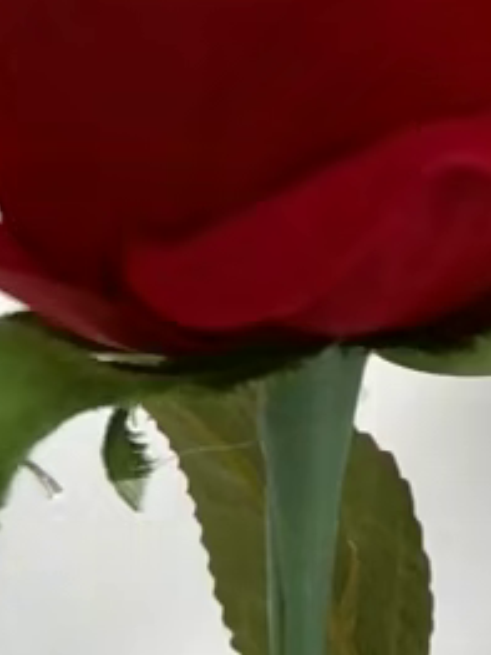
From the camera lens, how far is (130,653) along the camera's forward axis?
0.29 meters

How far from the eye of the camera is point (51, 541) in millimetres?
303

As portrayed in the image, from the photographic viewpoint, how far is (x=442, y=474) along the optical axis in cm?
35.4

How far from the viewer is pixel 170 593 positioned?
303mm

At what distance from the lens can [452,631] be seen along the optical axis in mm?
319

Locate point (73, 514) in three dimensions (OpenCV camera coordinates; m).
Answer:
(-0.052, 0.058, 0.310)

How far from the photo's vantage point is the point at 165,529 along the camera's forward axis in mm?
314

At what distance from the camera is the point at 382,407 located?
1.196ft

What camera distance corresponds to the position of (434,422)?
1.206 ft

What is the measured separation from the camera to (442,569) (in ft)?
1.09
